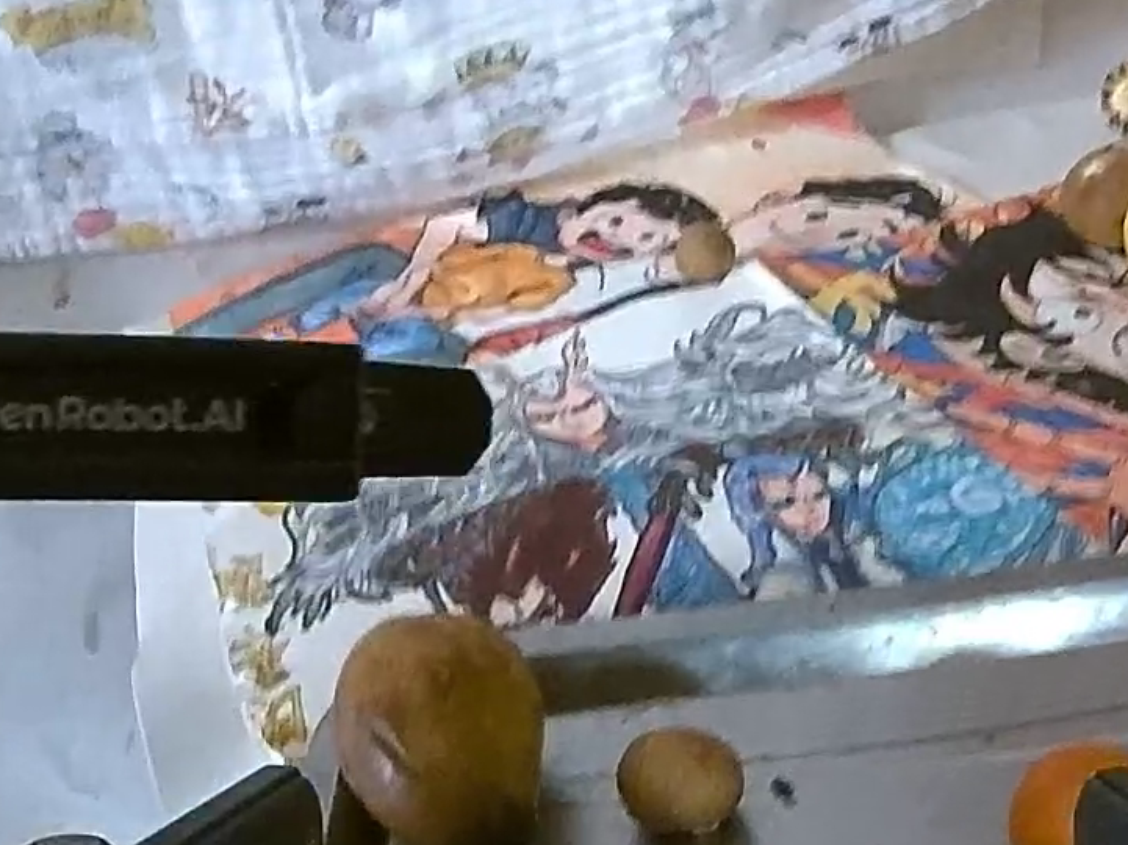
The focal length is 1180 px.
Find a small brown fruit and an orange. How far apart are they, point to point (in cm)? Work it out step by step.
Small brown fruit: at (679, 776), depth: about 26.6 cm
Orange: at (1044, 798), depth: about 24.2 cm
Gap across the image: about 7.9 cm
Depth gap = 26.6 - 24.2 = 2.4 cm
Distance = sqrt(gap across the image^2 + depth gap^2) = sqrt(7.9^2 + 2.4^2) = 8.3 cm
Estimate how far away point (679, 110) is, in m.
0.569
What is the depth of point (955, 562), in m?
0.348
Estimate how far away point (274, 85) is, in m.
0.484
